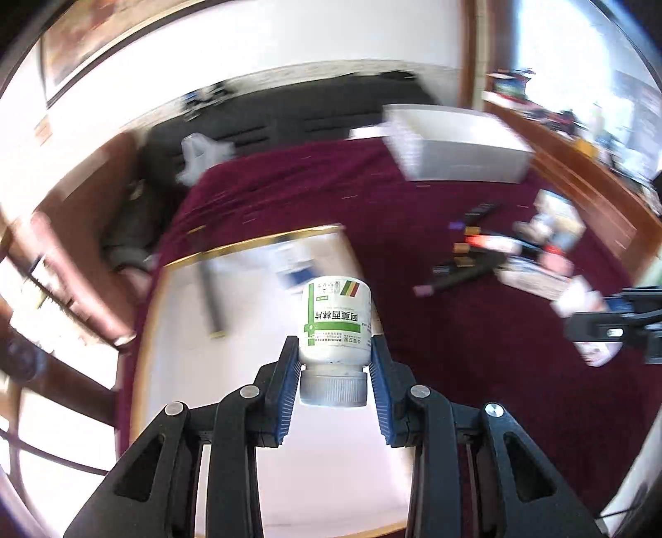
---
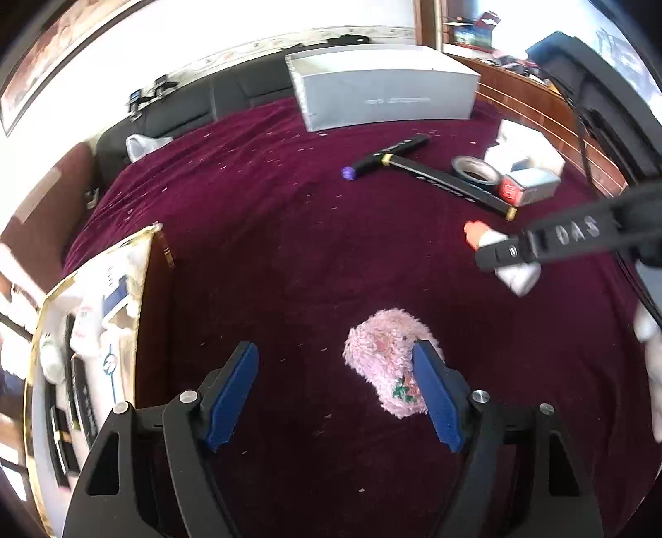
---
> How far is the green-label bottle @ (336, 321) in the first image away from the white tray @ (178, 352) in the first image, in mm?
229
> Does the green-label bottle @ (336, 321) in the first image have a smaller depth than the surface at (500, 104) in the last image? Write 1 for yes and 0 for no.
1
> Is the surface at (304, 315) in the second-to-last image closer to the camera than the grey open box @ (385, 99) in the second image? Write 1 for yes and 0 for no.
1
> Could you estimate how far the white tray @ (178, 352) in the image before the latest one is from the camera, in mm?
241
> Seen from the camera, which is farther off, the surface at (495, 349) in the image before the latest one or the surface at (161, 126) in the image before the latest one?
surface at (161, 126) in the image before the latest one
